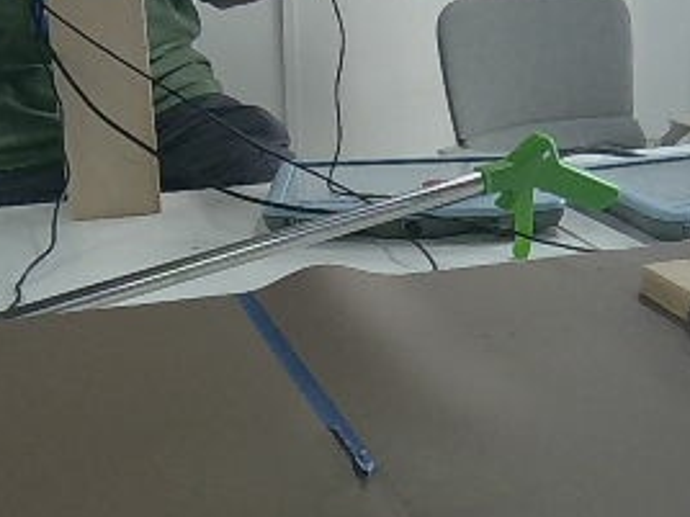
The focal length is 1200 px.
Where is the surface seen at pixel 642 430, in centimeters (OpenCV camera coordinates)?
(12.7, 7.4, 51.0)

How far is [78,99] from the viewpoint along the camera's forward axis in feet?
4.04

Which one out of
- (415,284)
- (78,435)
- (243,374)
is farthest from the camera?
(415,284)

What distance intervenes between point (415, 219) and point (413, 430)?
0.65 meters

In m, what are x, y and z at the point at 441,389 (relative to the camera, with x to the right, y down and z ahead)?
(0.045, 0.061, 0.557)

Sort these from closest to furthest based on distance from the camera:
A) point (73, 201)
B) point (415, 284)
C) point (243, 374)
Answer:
point (243, 374), point (415, 284), point (73, 201)

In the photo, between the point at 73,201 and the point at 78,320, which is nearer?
the point at 78,320

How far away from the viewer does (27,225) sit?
1.25 metres

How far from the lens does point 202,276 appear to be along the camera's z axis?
92.3cm

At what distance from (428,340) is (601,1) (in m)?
1.87

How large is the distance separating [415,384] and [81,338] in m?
0.19

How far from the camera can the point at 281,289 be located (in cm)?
70.0

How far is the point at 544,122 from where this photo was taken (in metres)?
2.31

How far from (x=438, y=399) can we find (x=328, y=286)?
17.4cm

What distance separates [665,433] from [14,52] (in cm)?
118.3

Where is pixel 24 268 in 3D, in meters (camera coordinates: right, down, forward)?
(-0.294, 0.010, 1.098)

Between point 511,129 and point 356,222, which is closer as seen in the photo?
point 356,222

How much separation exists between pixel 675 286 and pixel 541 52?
1715 millimetres

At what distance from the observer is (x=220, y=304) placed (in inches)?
26.82

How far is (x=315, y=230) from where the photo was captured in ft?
3.17

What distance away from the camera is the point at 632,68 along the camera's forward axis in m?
2.42

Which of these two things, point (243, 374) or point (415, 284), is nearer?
point (243, 374)

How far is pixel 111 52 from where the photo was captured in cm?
113.2
